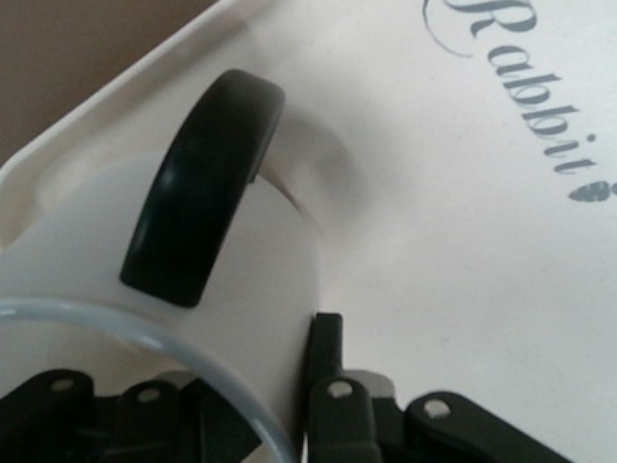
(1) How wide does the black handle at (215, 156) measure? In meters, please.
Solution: 0.015 m
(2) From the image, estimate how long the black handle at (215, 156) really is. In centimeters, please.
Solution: 4.7 cm
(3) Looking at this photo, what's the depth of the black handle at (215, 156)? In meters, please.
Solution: 0.104 m
